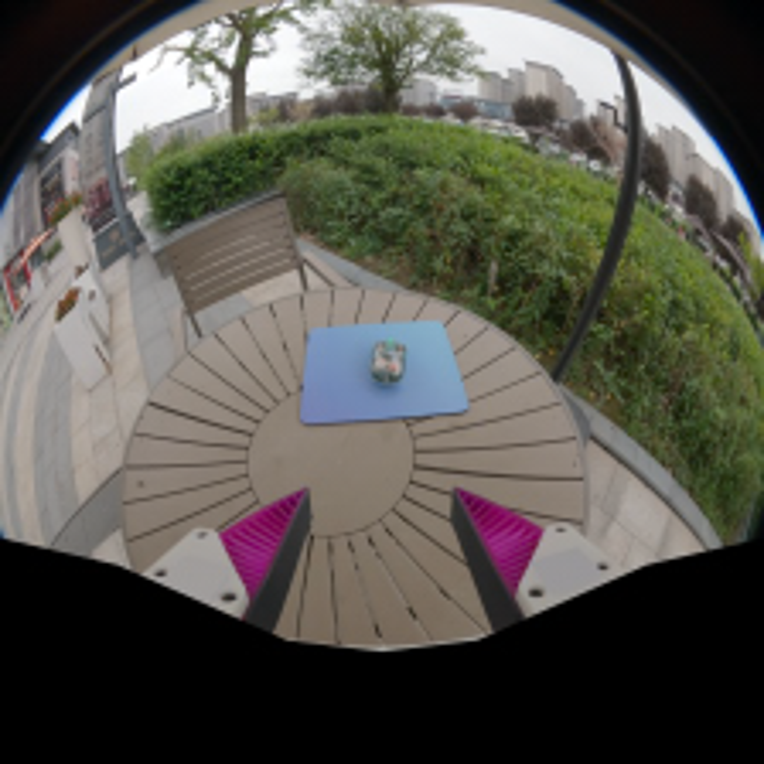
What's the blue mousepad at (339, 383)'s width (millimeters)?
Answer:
258 millimeters.
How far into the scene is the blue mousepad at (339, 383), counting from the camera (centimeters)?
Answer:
48.8 centimeters.
